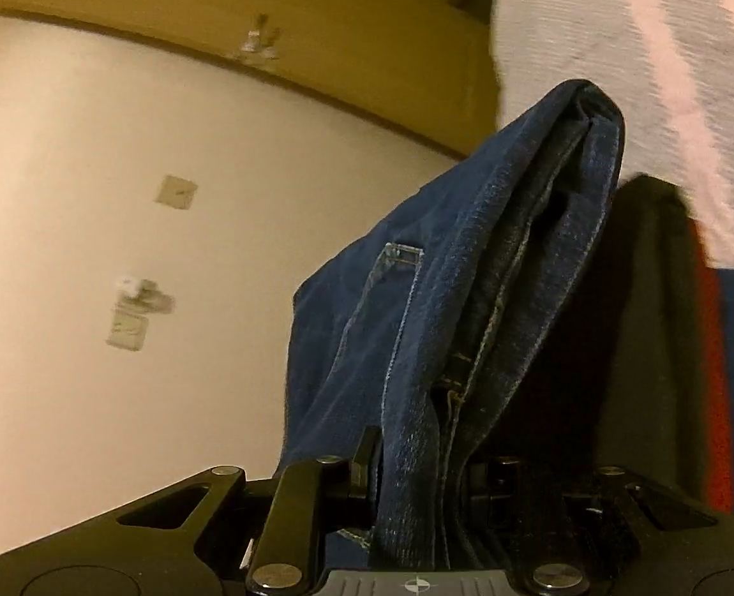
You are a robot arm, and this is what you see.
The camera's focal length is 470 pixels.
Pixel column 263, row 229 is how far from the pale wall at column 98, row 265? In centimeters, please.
44.3 cm
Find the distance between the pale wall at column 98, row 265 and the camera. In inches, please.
40.3 in
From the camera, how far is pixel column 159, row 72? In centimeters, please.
115.9 cm
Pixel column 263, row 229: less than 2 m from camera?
yes
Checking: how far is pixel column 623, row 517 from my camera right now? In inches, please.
2.5 in
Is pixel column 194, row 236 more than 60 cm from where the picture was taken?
yes
